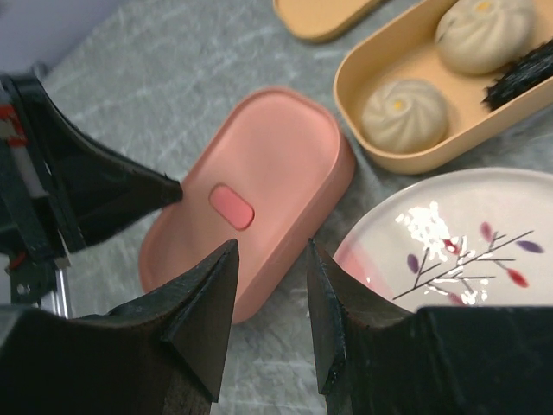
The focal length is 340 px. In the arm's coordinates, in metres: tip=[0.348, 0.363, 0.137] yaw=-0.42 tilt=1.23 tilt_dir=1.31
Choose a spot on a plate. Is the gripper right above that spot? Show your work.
Plate: pixel (461, 238)
Where the gripper would land: (345, 276)
Error right in the picture ≈ 0.080 m
Error up in the picture ≈ 0.019 m
Picture right, in the arm's axes = (cos(yaw), sin(yaw)) = (cos(-0.42), sin(-0.42)) = (0.913, -0.408)
Picture up, in the arm's axes = (-sin(yaw), cos(yaw)) = (0.408, 0.913)
Move = error right * picture right + error up * picture up = 0.080 * (0.913, -0.408) + 0.019 * (0.408, 0.913) = (0.081, -0.015) m
Goal = tip + move = (0.348, 0.363) + (0.081, -0.015) = (0.429, 0.348) m
Length of the move = sqrt(0.081^2 + (-0.015)^2) = 0.082 m
Lined up (within 0.02 m)? 0.082 >= 0.02, so no
